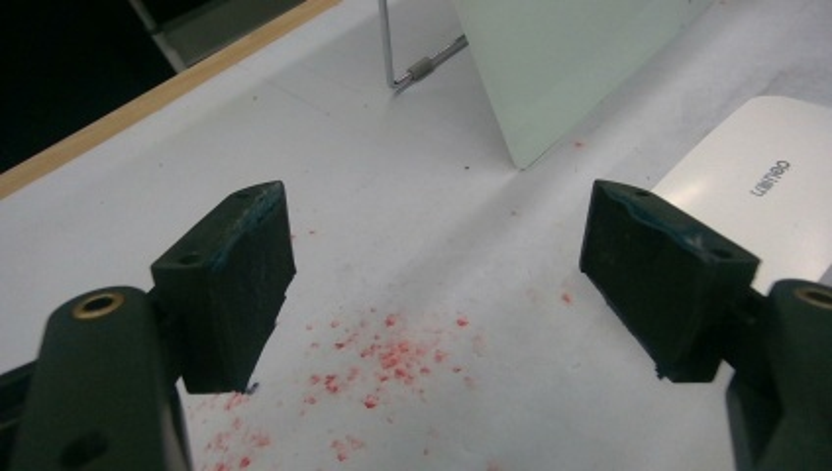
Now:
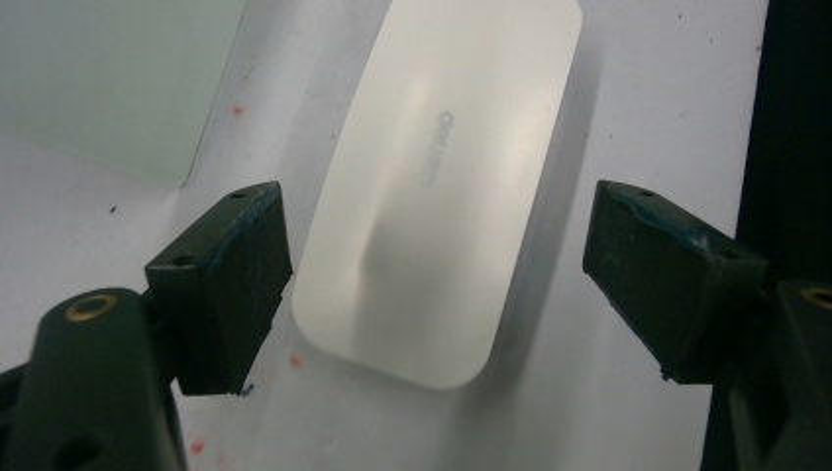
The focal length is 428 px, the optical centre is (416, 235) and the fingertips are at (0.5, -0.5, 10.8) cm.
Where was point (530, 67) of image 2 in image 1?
out of view
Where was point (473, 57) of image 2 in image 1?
[810, 140]
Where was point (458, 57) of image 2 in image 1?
[796, 137]
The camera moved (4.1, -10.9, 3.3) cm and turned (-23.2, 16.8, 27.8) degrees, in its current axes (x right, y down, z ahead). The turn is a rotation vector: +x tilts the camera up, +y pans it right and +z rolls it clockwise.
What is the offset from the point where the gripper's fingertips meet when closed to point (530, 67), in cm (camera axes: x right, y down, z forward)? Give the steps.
In image 1: out of view, so can't triangulate
Estimated depth ≈ 12.5 cm
Right of the camera = (x − centre x) × depth ÷ focal length = (530 − 416) × 12.5 ÷ 428 = 3.3 cm
Down from the camera = (y − centre y) × depth ÷ focal length = (67 − 235) × 12.5 ÷ 428 = -4.9 cm
From the fingertips = (right, down, depth) − fingertips = (3.3, -4.9, 12.5) − (0.5, -0.5, 10.8) = (2.8, -4.4, 1.7) cm
Between the fingers? no
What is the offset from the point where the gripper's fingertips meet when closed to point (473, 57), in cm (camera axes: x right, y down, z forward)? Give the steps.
In image 1: (810, 140)
Lens distortion: small
Corrected for the turn = (810, 140) rotated by (23.2, -16.8, -27.8) degrees = (565, -195)
Parallax in y = -195 − 57 = -252 px
Pixels from centre = -195 − 235 = -430 px
Depth = (focal length × move down − pixels from centre × move ahead) ÷ parallax = (428 × (-10.9) − (-430) × 3.3) ÷ (-252) = (-4665.2 − (-1419)) ÷ (-252) = -3246.2 ÷ (-252) = 12.9 cm
Right of the camera = (x − centre x) × depth ÷ focal length = (473 − 416) × 12.9 ÷ 428 = 1.7 cm
Down from the camera = (y − centre y) × depth ÷ focal length = (57 − 235) × 12.9 ÷ 428 = -5.4 cm
From the fingertips = (right, down, depth) − fingertips = (1.7, -5.4, 12.9) − (0.5, -0.5, 10.8) = (1.2, -4.9, 2.1) cm
Between the fingers? no
